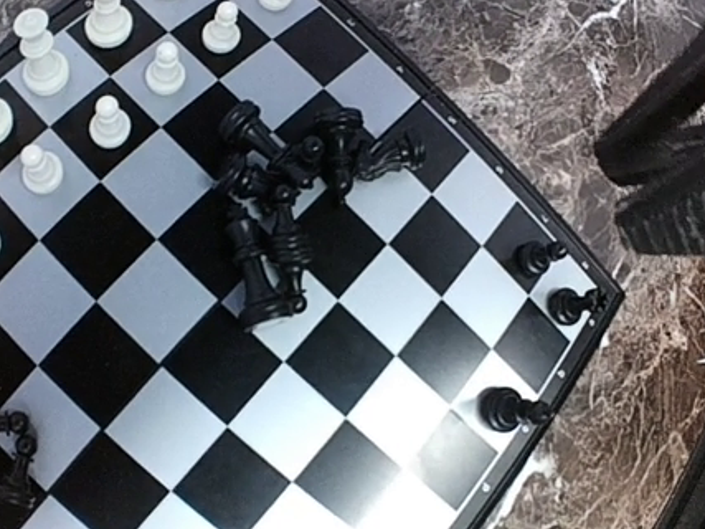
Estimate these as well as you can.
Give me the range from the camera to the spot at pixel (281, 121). 224 millimetres from the camera.
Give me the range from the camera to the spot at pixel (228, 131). 200 millimetres from the camera.
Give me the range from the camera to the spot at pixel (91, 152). 197 millimetres from the camera.
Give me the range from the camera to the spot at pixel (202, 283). 201 millimetres from the camera.
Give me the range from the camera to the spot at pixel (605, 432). 266 millimetres from the camera.
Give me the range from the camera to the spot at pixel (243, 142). 205 millimetres from the camera.
